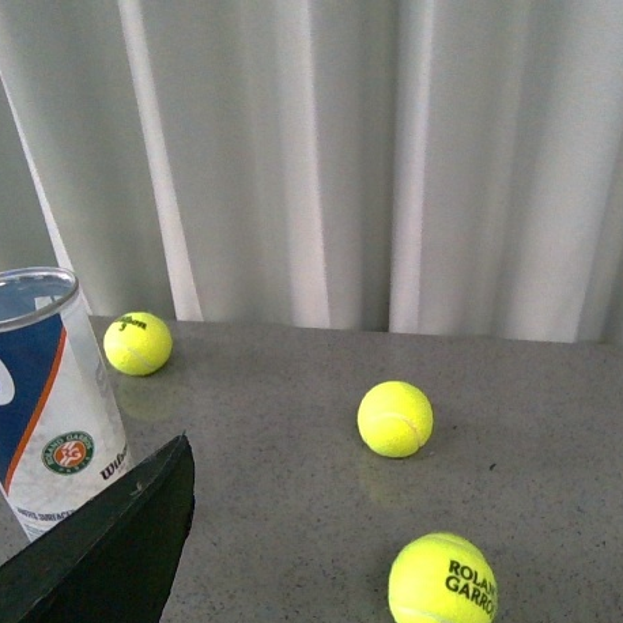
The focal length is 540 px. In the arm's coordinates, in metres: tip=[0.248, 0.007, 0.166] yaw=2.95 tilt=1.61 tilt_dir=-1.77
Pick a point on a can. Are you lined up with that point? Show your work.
Can: at (14, 333)
Going straight down, the gripper lands: below the image
Gap right in the image ~ -0.186 m
Gap up in the image ~ 0.160 m
Image right, in the arm's axes = (cos(yaw), sin(yaw)) = (cos(2.95), sin(2.95)) = (-0.982, 0.190)
Image up, in the arm's axes = (-sin(yaw), cos(yaw)) = (-0.190, -0.982)
Move = gap right * image right + gap up * image up = -0.186 * (-0.982, 0.190) + 0.160 * (-0.190, -0.982) = (0.152, -0.192) m
Target = tip + move = (0.248, 0.007) + (0.152, -0.192) = (0.400, -0.185) m
Distance to move = sqrt(0.152**2 + (-0.192)**2) = 0.245 m
Lined up (within 0.02 m)? 0.245 >= 0.02, so no
